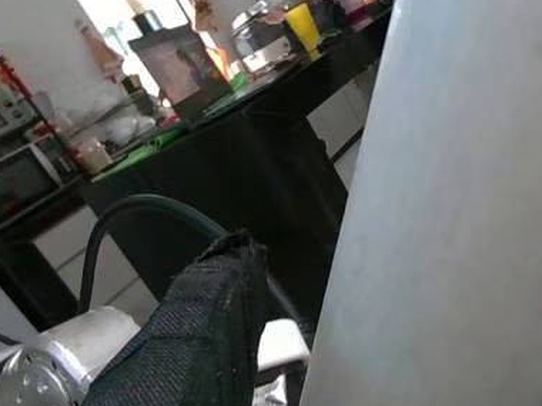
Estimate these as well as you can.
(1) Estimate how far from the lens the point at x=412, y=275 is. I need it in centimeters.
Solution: about 6.4 cm
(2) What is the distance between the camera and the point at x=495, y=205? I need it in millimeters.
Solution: about 58 mm
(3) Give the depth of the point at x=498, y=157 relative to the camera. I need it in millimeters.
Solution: about 56 mm
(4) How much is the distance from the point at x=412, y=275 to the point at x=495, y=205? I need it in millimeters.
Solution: about 13 mm
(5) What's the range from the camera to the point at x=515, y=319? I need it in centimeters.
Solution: about 6.1 cm
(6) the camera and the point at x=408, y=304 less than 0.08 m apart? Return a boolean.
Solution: true
